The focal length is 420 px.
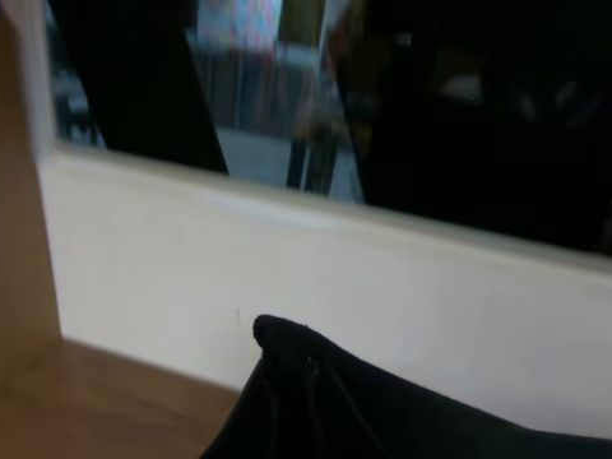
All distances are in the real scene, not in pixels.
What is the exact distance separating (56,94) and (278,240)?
41.1 cm

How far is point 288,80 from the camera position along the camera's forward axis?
22.32 inches

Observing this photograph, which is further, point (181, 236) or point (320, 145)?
point (181, 236)

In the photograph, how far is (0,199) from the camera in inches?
23.07

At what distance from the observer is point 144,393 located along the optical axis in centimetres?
70.9

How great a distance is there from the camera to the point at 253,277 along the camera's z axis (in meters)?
0.66

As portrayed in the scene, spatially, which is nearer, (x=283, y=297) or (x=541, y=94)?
(x=541, y=94)

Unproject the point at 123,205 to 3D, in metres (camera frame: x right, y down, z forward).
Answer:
(-0.291, -0.038, 0.648)

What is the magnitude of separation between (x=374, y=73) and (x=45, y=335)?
721 millimetres

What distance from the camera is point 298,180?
0.63 m

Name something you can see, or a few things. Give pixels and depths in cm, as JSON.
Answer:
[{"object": "white ledge", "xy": [394, 293], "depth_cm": 61.6}]

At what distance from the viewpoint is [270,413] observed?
6.8 centimetres

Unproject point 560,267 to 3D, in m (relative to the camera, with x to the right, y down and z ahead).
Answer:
(0.341, 0.050, 0.562)

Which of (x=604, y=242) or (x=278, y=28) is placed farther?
(x=604, y=242)

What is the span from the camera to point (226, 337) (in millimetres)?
713

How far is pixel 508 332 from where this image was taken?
603 millimetres

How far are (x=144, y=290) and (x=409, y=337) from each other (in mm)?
448

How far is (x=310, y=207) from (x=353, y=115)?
5.62 inches
